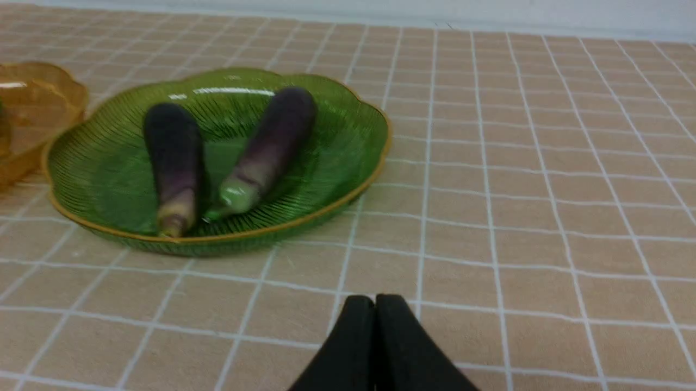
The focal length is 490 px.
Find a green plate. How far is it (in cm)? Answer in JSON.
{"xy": [95, 156], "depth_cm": 39.0}
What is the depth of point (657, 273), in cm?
31.6
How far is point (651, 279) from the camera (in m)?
0.312
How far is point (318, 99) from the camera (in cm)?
44.9
